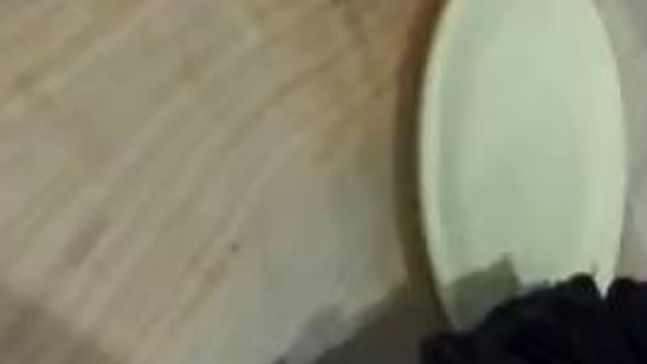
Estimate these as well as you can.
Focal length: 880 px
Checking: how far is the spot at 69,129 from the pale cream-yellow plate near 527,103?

13.6 cm.

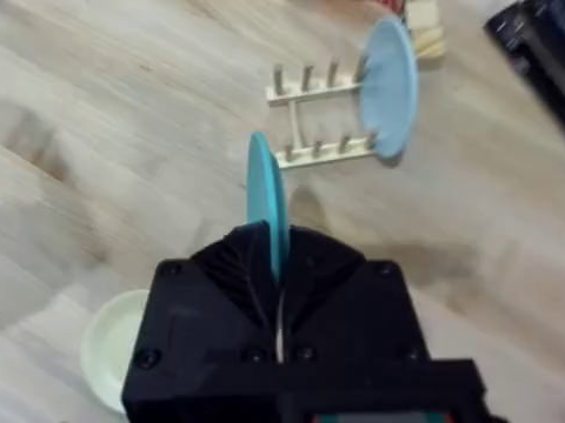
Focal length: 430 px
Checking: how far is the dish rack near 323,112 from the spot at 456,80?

13.8 cm.

